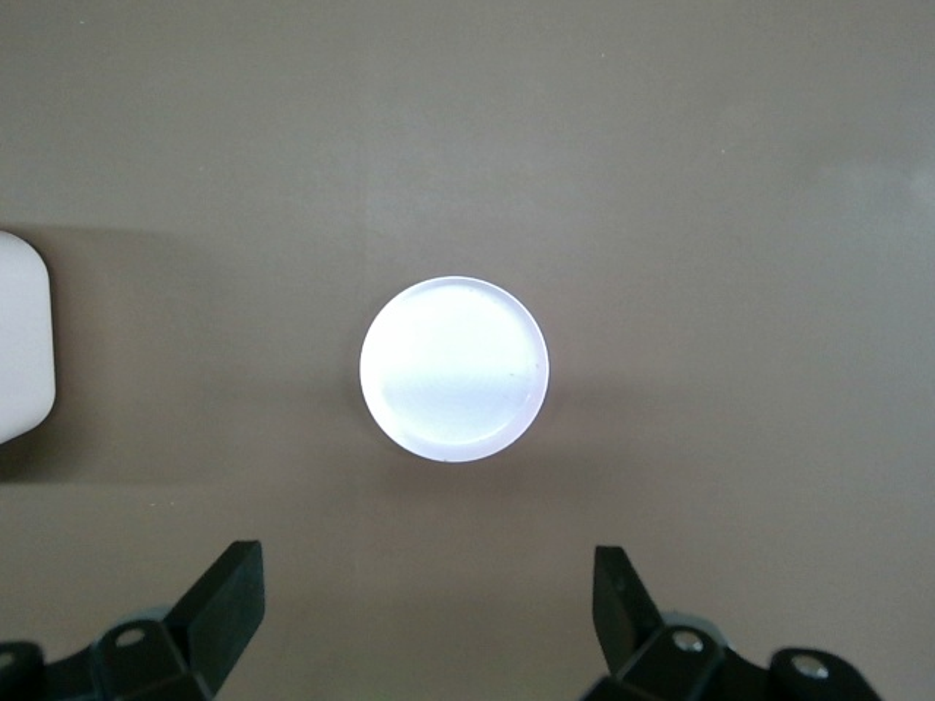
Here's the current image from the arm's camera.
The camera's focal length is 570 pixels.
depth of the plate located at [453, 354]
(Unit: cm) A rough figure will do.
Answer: 57
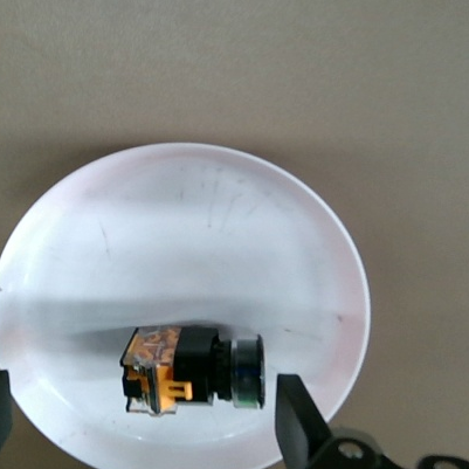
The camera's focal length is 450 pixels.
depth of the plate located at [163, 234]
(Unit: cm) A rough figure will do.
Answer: 23
